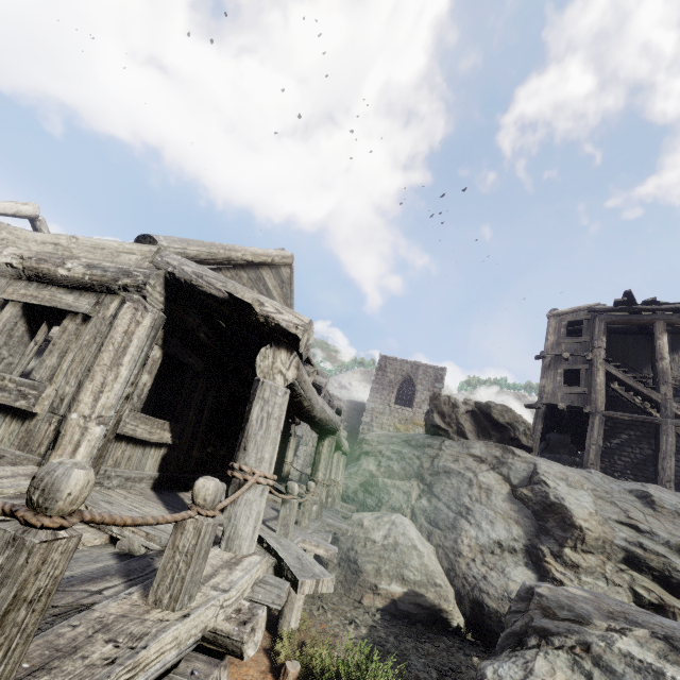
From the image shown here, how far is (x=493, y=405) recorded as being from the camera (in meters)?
14.1

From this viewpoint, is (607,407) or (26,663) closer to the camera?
(26,663)

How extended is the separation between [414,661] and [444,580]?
8.88 feet

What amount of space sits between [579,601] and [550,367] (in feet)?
49.3

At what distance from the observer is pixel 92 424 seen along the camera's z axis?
3.67 metres

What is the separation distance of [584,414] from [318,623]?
49.1 feet

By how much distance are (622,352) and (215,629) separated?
72.7 feet

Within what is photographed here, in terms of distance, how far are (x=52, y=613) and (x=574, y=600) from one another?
625 centimetres

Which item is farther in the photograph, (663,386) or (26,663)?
(663,386)

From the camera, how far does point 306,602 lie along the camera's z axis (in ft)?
27.5

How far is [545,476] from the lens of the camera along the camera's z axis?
420 inches

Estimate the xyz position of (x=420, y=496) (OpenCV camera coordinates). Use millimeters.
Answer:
(2975, 5812, 12609)

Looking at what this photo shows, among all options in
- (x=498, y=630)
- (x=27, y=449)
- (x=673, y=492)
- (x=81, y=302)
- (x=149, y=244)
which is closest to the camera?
(x=27, y=449)

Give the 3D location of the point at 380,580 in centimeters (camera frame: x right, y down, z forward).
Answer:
(112, 656, 927)

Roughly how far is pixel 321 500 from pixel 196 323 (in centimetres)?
468

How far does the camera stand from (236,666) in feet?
18.3

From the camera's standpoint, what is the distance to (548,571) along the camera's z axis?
29.2ft

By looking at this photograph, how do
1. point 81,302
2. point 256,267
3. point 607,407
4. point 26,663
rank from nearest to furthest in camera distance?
point 26,663
point 81,302
point 256,267
point 607,407

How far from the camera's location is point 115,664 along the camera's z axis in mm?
1431

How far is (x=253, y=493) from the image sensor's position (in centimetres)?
334

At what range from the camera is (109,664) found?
1427mm

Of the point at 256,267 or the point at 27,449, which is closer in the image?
the point at 27,449

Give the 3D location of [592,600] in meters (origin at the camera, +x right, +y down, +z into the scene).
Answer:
(3.71, 3.84, 5.00)
